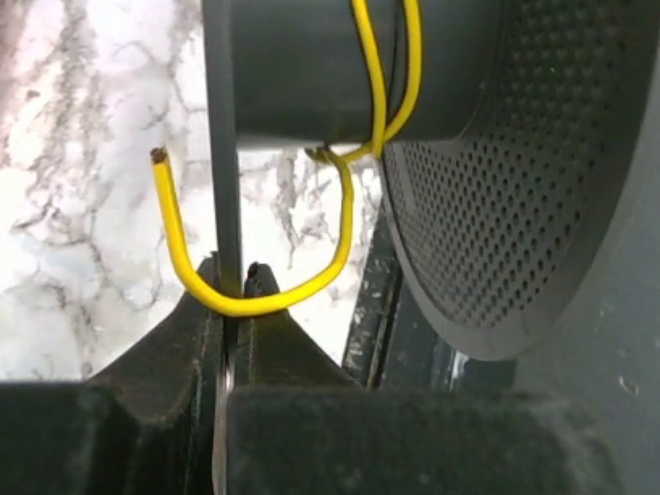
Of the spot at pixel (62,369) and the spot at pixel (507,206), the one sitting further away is the spot at pixel (62,369).
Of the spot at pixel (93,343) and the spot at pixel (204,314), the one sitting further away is the spot at pixel (93,343).
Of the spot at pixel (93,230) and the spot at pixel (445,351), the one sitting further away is the spot at pixel (445,351).
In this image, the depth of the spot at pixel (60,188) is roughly 39.9cm.
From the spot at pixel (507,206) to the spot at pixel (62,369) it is 31.2cm.
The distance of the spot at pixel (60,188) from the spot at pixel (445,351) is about 32.0cm.
